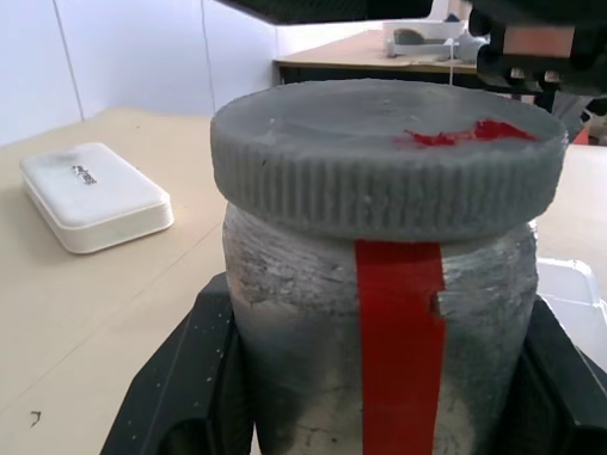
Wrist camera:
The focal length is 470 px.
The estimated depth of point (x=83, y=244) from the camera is 0.357 m.
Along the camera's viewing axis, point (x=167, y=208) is 0.392 m out.
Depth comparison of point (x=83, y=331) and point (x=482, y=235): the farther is point (x=83, y=331).
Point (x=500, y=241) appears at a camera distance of 0.057 m.
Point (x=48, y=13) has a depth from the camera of 0.682 m.
